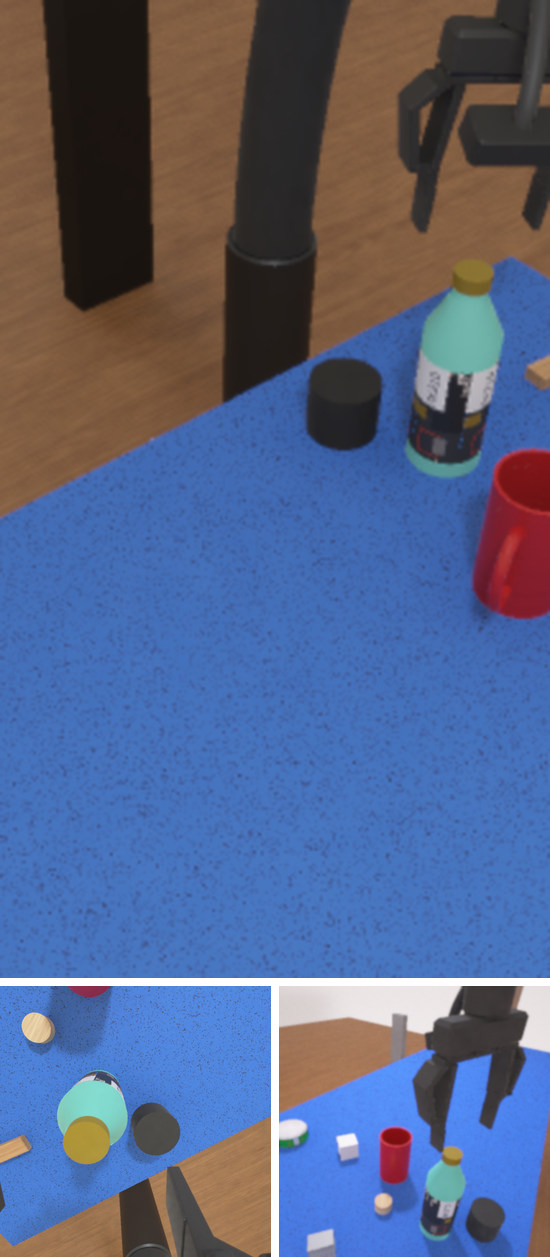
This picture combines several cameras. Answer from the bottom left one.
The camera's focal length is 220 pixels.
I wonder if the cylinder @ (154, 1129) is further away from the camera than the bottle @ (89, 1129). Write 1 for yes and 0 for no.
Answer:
1
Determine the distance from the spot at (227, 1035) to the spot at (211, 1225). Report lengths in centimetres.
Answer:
Roughly 144.4 centimetres.
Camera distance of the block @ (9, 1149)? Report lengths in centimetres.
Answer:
Roughly 31.4 centimetres.
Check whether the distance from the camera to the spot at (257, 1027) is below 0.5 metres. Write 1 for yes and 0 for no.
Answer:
1
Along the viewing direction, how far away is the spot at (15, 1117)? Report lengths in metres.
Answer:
Roughly 0.316 metres.
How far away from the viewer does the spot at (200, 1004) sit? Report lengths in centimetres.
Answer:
Roughly 29.7 centimetres.
